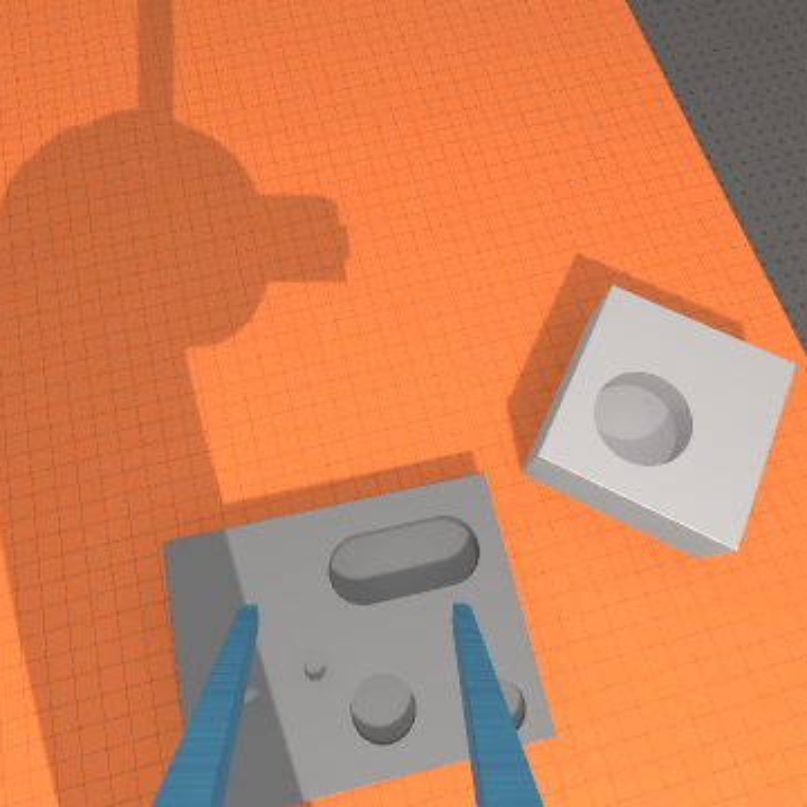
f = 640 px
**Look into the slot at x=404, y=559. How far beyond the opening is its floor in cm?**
1.7 centimetres

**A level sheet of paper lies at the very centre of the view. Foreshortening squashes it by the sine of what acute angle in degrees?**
71 deg

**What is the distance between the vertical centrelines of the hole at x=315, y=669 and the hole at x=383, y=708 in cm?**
3.9 centimetres

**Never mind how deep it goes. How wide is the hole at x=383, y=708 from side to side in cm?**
3.3 centimetres

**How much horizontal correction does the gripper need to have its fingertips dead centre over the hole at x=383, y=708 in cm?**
4.4 centimetres

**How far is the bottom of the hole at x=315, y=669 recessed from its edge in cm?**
0.4 centimetres

